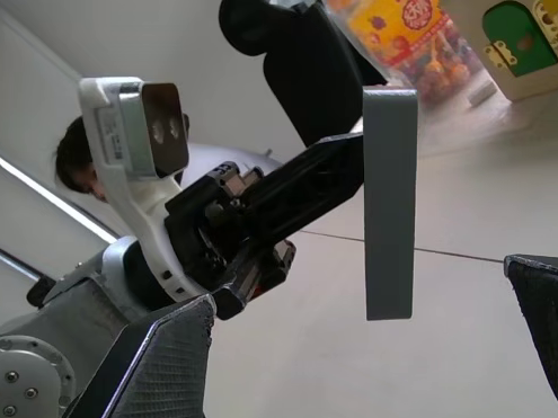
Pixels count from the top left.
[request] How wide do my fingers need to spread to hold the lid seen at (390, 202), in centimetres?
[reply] I'd say 1.5cm.
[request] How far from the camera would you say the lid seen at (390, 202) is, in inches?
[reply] Around 4.8in.
